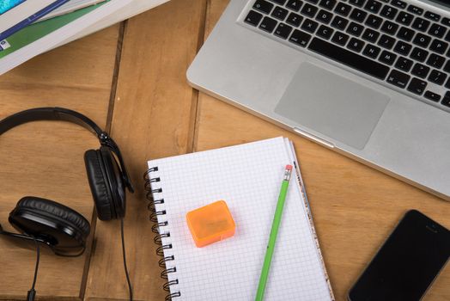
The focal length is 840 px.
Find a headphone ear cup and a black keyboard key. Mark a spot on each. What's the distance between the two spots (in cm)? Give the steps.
Headphone ear cup: pixel (51, 224), depth ≈ 80.2 cm
Black keyboard key: pixel (349, 58), depth ≈ 92.6 cm
Offset across the image ≈ 34.6 cm
Depth offset = 92.6 - 80.2 = 12.4 cm
Distance = √(offset across the image² + depth offset²) = √(34.6² + 12.4²) = 36.8 cm
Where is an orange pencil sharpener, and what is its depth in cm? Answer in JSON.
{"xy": [210, 224], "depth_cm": 85.1}
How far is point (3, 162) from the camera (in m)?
0.898
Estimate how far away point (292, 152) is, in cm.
90.5
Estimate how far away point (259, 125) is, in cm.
92.3
